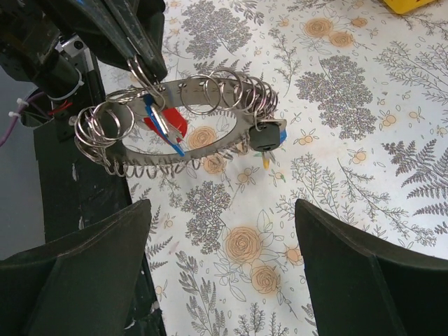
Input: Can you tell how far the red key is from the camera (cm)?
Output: ~16.1 cm
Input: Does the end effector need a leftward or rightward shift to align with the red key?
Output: left
